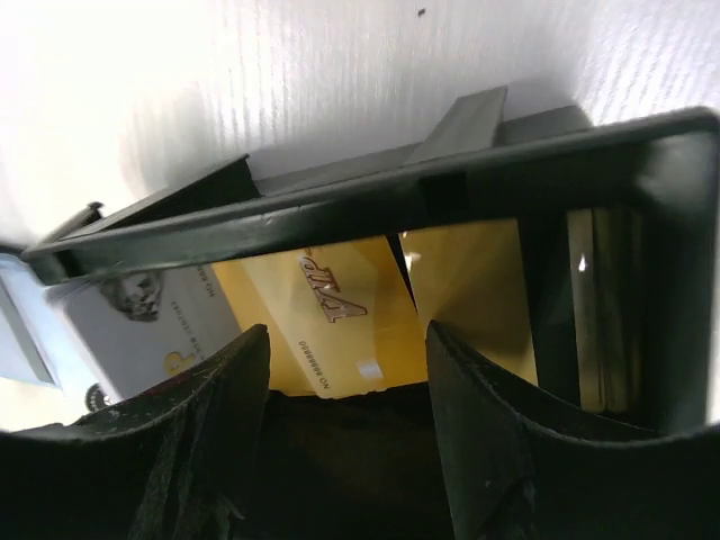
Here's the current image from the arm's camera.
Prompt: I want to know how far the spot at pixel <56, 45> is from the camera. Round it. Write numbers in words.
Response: seventeen centimetres

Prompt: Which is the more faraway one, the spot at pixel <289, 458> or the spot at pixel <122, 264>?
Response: the spot at pixel <289, 458>

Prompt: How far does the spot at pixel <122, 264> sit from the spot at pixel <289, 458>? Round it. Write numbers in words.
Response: ten centimetres

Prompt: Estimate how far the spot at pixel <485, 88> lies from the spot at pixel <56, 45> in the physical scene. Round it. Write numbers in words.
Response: sixteen centimetres

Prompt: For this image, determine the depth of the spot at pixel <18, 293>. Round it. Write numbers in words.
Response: twenty-four centimetres

